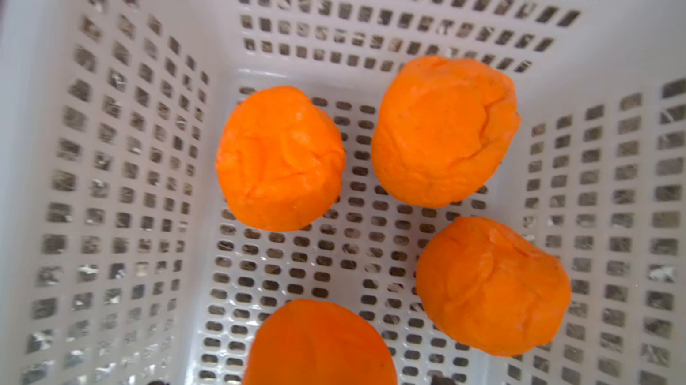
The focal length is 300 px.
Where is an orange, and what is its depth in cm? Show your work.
Pixel: (449, 119)
Edges: (381, 102), (501, 161)
Apparent size = sqrt((501 - 381)**2 + (161 - 102)**2) = 134 px
Real size ~ 6.0 cm
Distance = focal length * real size / apparent size = 300 * 6.0 / 134 = 13.4 cm
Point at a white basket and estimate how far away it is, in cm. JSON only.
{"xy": [605, 40], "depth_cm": 13.8}
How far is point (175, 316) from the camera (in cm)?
17.1
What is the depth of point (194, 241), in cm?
18.0
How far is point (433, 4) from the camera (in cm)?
14.1
